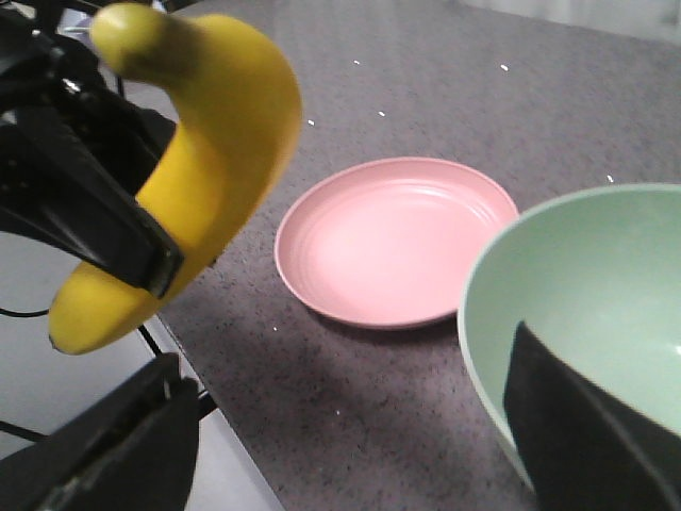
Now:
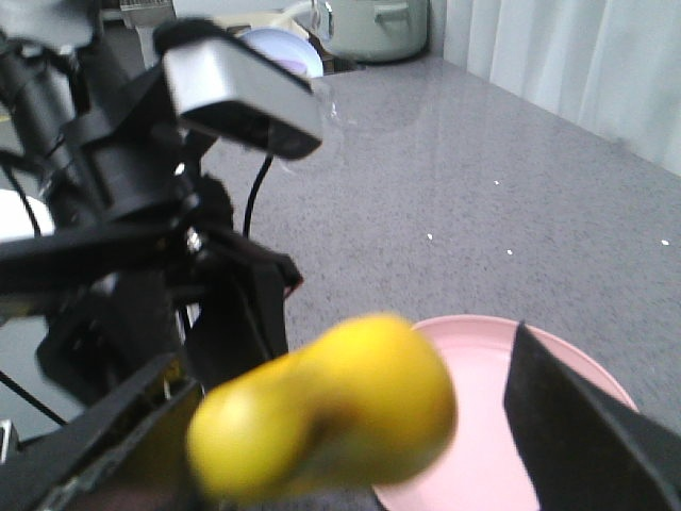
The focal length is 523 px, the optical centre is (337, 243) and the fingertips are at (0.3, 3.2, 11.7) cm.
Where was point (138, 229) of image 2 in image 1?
[21, 83]
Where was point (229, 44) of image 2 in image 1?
out of view
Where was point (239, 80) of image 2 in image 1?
out of view
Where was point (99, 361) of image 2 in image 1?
[33, 201]
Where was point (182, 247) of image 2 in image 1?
[64, 94]
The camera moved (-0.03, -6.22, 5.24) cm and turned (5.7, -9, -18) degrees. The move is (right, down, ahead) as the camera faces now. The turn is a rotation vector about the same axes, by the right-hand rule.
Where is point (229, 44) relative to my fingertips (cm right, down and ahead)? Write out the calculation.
In image 1: out of view, so can't triangulate
Depth by eye: about 17.2 cm
Right of the camera = (x - centre x) * depth / focal length = (229 - 337) * 17.2 / 523 = -3.6 cm
Down from the camera = (y - centre y) * depth / focal length = (44 - 243) * 17.2 / 523 = -6.5 cm
From the fingertips = (right, down, depth) - fingertips = (-3.6, -6.5, 17.2) - (0.3, 3.2, 11.7) = (-3.9, -9.7, 5.5) cm
Would closing now pinch that exact spot? no
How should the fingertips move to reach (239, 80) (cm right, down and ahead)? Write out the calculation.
In image 1: out of view, so can't triangulate
Depth by eye: about 17.0 cm
Right of the camera = (x - centre x) * depth / focal length = (239 - 337) * 17.0 / 523 = -3.2 cm
Down from the camera = (y - centre y) * depth / focal length = (80 - 243) * 17.0 / 523 = -5.3 cm
From the fingertips = (right, down, depth) - fingertips = (-3.2, -5.3, 17.0) - (0.3, 3.2, 11.7) = (-3.5, -8.5, 5.3) cm
Would closing now pinch that exact spot? no
